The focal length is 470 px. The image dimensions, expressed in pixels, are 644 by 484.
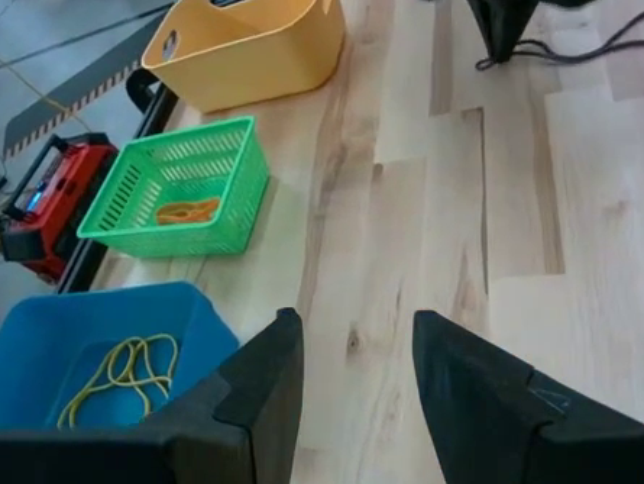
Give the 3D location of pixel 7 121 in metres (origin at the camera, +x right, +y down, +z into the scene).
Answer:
(-2.136, -0.821, 3.143)

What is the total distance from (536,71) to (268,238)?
251 millimetres

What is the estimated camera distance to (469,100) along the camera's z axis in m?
0.38

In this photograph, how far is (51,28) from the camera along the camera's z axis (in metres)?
3.85

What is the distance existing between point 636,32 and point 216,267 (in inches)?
14.70

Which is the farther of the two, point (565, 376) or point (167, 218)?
point (167, 218)

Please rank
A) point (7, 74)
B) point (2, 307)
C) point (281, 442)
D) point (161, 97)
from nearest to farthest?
1. point (281, 442)
2. point (161, 97)
3. point (2, 307)
4. point (7, 74)

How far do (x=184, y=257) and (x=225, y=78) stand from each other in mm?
187

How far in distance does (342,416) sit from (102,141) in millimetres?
1680

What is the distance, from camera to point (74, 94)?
2923 millimetres

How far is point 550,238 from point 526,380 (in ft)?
0.81

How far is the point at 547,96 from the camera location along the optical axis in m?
0.35

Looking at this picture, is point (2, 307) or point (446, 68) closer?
point (446, 68)

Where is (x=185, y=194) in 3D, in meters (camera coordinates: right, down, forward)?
(-0.133, -0.046, 0.458)

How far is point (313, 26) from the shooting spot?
1.389ft

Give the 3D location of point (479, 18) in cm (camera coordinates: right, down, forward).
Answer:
(12.3, -17.4, 36.7)

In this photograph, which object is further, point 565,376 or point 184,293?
point 184,293

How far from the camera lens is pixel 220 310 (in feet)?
1.19

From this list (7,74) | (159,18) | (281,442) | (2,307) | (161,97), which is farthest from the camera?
(7,74)

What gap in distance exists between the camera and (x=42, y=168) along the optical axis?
5.405 feet

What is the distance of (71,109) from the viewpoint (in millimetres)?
2817

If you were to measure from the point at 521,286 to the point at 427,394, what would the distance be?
0.21 metres

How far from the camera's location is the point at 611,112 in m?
0.32
